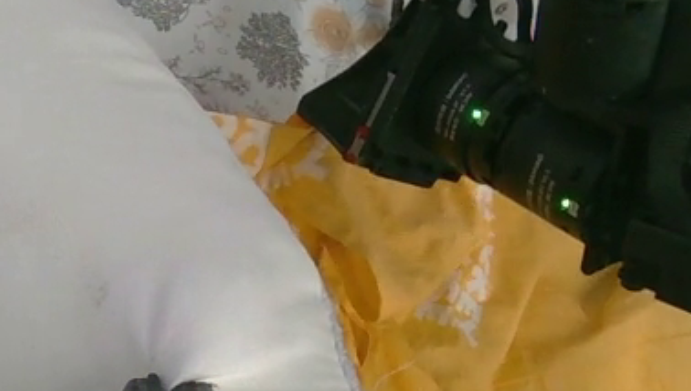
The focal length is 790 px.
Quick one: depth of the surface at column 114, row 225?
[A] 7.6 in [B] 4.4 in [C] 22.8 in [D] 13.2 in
A
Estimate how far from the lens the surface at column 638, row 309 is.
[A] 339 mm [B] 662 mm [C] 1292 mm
B
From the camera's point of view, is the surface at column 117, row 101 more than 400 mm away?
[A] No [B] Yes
A
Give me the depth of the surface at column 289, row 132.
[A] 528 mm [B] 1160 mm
A
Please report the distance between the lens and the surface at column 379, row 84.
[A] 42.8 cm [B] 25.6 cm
A
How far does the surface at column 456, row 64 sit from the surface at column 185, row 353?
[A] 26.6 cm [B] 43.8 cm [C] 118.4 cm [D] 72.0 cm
A
